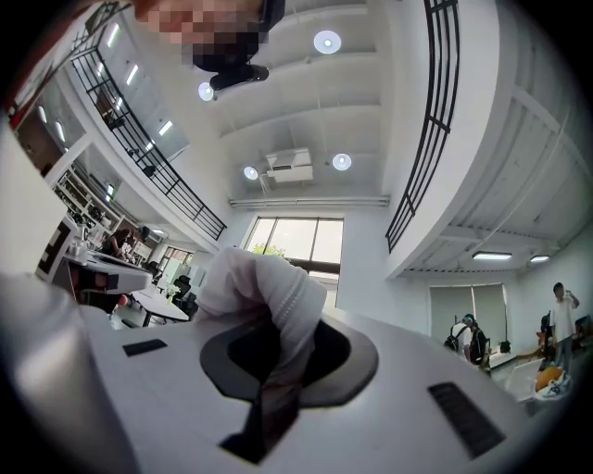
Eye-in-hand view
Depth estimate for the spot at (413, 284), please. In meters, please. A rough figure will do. About 3.0 meters.
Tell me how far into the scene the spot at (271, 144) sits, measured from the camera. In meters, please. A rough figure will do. About 4.7 meters.
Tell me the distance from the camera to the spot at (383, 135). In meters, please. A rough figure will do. About 3.3 meters.
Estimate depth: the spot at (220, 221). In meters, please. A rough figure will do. About 5.5 meters.
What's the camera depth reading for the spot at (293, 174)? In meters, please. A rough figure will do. About 4.6 meters.
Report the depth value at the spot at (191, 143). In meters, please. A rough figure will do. About 3.9 meters.
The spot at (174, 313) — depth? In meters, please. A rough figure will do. About 1.3 meters.
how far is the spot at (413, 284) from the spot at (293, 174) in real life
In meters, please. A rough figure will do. About 5.0 meters.
